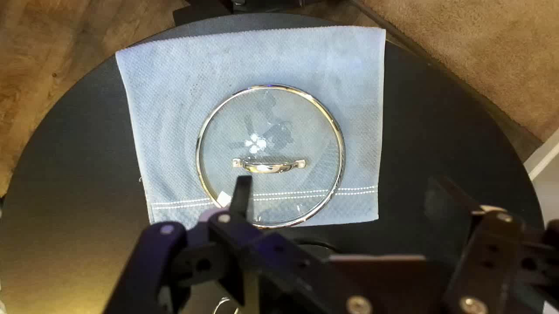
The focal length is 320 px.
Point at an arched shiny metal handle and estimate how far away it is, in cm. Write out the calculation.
Pixel: (255, 167)
Endpoints: (232, 165), (304, 167)
Apparent size = sqrt((304 - 232)^2 + (167 - 165)^2) = 72 px
Real size: about 12.5 cm
Distance = focal length * real size / apparent size = 320 * 12.5 / 72 = 55.6 cm
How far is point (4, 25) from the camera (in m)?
1.308
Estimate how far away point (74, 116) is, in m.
0.561
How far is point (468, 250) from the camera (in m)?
0.092
